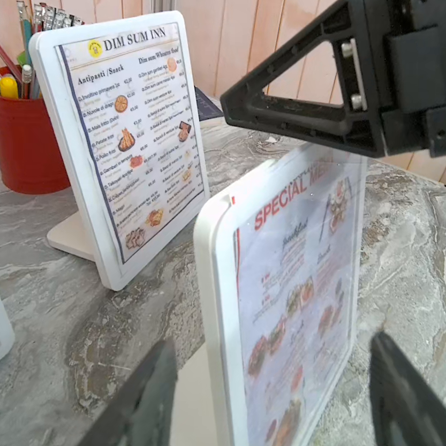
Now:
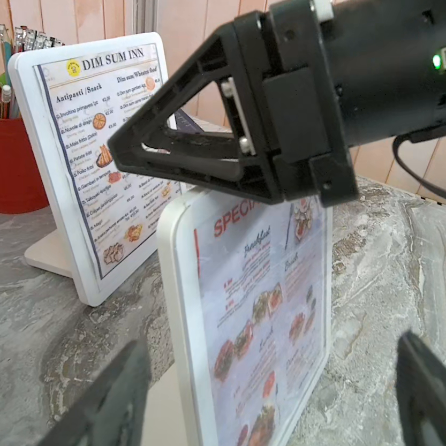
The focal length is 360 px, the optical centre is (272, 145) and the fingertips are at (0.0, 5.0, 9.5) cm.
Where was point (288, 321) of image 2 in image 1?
[317, 314]
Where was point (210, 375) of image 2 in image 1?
[243, 370]
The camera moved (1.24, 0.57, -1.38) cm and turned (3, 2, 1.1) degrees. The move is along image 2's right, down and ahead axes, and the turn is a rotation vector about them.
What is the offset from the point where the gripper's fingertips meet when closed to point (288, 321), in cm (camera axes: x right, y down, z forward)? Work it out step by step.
In image 1: (317, 314)
Lens distortion: small
Corrected for the turn = (317, 314) rotated by (-3, -2, -1.1) degrees = (309, 336)
Disparity in x = 309 - 288 = 21 px
Pixels from centre = 309 - 272 = 37 px
Depth = (focal length · move right - pixels from centre · move ahead) / disparity = (360 · 1.24 - 37 · (-1.38)) / 21 = (446.4 - (-51.06)) / 21 = 497.46 / 21 = 23.7 cm
Right of the camera ≈ 1.1 cm
Down from the camera ≈ 10.8 cm
Offset = (right, down, depth) - fingertips = (1.1, 10.8, 23.7) - (0.0, 5.0, 9.5) = (1.1, 5.8, 14.2) cm
Would the fingertips close on that exact spot? no
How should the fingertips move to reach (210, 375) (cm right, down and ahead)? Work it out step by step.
In image 1: (243, 370)
Lens distortion: small
Corrected for the turn = (243, 370) rotated by (-3, -2, -1.1) degrees = (234, 399)
Disparity in x = 234 - 210 = 24 px
Pixels from centre = 234 - 272 = -38 px
Depth = (focal length · move right - pixels from centre · move ahead) / disparity = (360 · 1.24 - (-38) · (-1.38)) / 24 = (446.4 - 52.44) / 24 = 393.96 / 24 = 16.4 cm
Right of the camera ≈ -2.8 cm
Down from the camera ≈ 9.8 cm
Offset = (right, down, depth) - fingertips = (-2.8, 9.8, 16.4) - (0.0, 5.0, 9.5) = (-2.8, 4.8, 6.9) cm
Would the fingertips close on that exact spot? no
